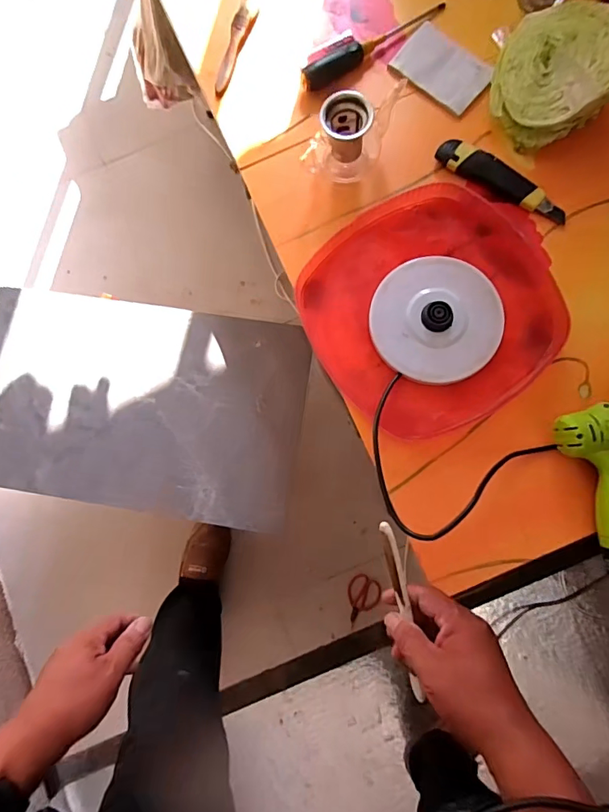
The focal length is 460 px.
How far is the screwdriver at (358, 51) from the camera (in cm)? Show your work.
Edges: (308, 92), (443, 2)
Real size parallel to the image plane ≈ 21.5 cm
Size in pixels = √((443 - 308)² + (92 - 2)²) = 162 px
Depth = focal length · real size / size in pixels = 460 · 21.5 / 162 = 61.0 cm
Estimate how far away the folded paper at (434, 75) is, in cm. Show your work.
Edges: (405, 42), (478, 96)
Real size parallel to the image plane ≈ 12.2 cm
Size in pixels = √((478 - 405)² + (96 - 42)²) = 91 px
Depth = focal length · real size / size in pixels = 460 · 12.2 / 91 = 61.7 cm
